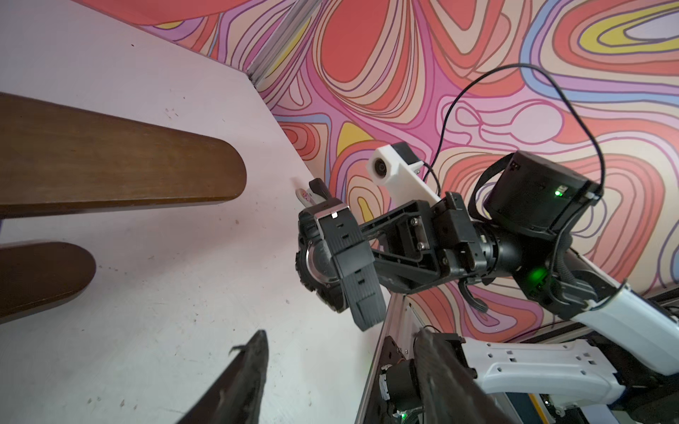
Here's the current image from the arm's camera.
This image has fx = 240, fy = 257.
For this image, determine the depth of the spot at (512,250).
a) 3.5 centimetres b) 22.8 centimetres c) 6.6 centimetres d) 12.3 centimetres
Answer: b)
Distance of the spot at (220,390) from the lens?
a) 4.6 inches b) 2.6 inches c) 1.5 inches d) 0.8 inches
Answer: b)
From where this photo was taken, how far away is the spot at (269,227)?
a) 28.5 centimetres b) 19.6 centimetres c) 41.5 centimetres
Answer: c)
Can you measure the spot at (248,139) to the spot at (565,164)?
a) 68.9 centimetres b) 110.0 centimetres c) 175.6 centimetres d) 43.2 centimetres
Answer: a)
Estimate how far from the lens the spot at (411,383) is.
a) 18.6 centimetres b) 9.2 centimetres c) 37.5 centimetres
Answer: c)
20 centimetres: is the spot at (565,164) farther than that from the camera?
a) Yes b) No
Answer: a)
